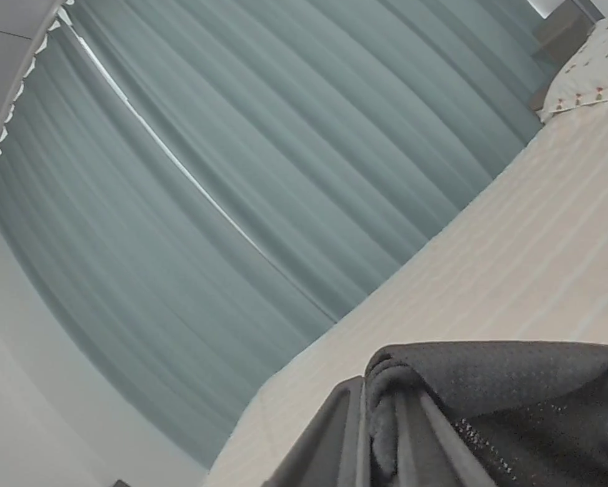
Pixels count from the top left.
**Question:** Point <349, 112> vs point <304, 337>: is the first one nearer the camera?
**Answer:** yes

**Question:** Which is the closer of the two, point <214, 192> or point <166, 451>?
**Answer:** point <214, 192>

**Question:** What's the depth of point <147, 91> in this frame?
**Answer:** 1.53m

